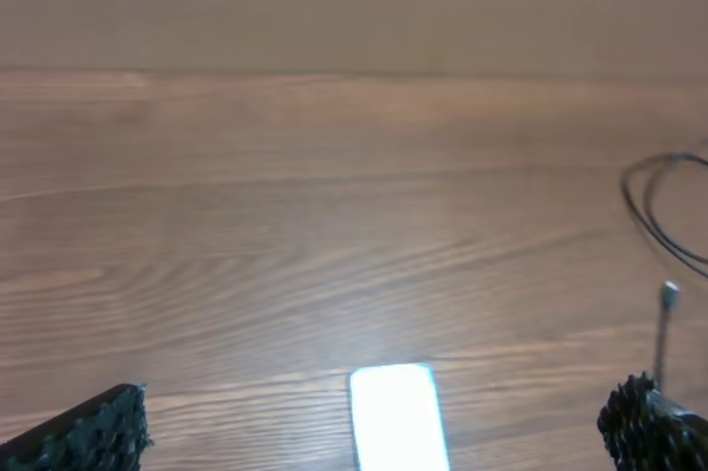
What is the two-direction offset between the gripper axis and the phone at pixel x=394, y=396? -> right 2.8 cm, down 22.0 cm
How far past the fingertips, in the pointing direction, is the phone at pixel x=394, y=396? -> 23.1 cm
